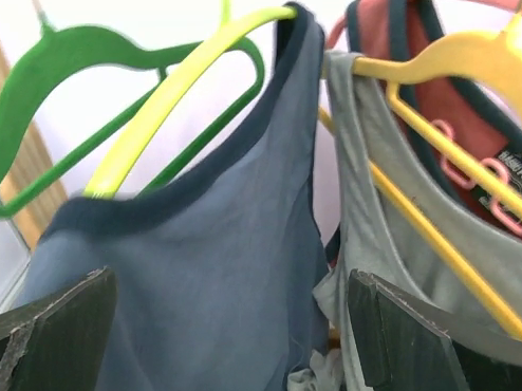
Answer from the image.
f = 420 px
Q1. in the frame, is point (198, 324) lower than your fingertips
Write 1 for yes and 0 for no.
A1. 1

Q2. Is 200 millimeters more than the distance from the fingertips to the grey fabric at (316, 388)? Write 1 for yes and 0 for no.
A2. 0

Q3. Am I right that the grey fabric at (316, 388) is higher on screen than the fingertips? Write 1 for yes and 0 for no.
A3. 0

